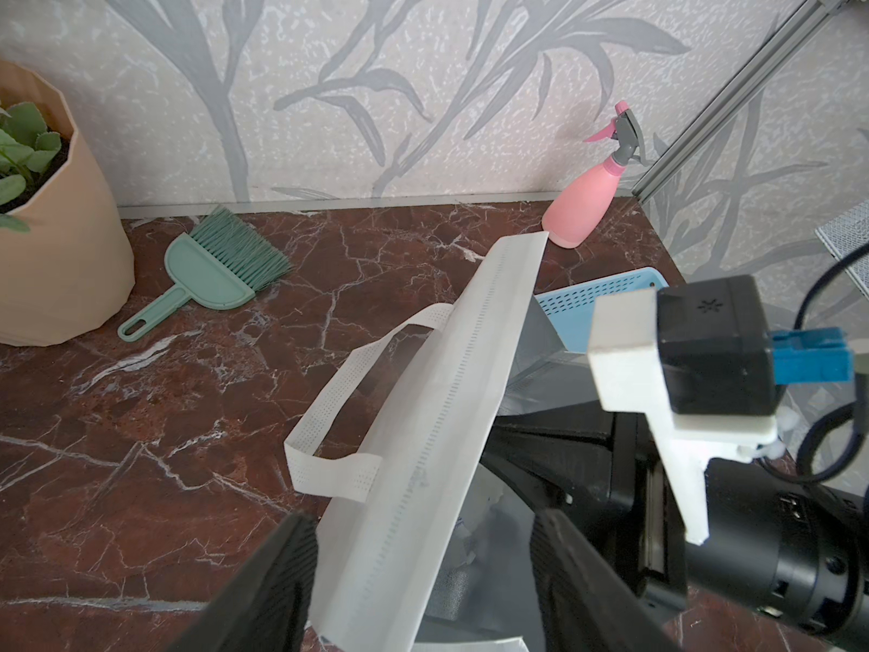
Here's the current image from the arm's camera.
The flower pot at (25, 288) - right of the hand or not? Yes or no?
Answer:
No
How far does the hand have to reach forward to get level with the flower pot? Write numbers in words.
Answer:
Twenty-two centimetres
